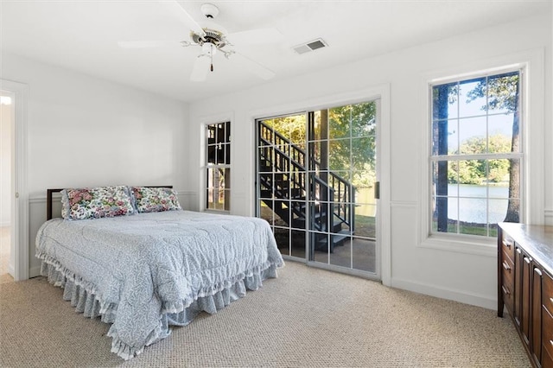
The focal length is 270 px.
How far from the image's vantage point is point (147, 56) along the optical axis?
3.06 m

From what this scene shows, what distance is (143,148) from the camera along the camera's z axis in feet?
13.9

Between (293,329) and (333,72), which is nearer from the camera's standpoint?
(293,329)

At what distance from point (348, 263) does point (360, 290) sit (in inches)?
22.0

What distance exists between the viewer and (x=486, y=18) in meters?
2.33

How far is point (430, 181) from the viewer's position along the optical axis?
279 centimetres

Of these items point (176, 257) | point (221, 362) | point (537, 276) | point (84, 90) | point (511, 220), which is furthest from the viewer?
point (84, 90)

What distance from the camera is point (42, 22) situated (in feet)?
7.88

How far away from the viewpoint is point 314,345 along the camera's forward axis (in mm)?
1894

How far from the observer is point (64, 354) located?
5.79ft

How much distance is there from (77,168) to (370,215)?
372 cm

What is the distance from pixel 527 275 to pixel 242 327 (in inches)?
73.2

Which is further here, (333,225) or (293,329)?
(333,225)

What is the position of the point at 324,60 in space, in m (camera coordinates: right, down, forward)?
(0.55, -1.43, 3.15)

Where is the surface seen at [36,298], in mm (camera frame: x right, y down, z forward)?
(-2267, 1082, 2588)

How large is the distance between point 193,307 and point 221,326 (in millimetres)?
312

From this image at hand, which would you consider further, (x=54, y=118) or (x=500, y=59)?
(x=54, y=118)

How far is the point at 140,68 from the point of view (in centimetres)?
339

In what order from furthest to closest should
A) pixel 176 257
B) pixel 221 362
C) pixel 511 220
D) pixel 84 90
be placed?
1. pixel 84 90
2. pixel 511 220
3. pixel 176 257
4. pixel 221 362

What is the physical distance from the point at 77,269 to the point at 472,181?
3.67 metres

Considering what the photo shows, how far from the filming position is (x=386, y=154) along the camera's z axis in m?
2.97

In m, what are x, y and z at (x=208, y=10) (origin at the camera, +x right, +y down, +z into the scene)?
(-0.53, -1.36, 2.15)

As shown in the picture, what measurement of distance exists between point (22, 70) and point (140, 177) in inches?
70.7
